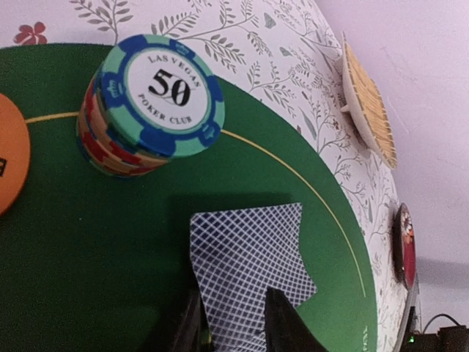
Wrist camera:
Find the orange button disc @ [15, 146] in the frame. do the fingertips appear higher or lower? lower
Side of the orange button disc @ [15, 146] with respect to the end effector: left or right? left
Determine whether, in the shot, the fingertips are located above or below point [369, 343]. above
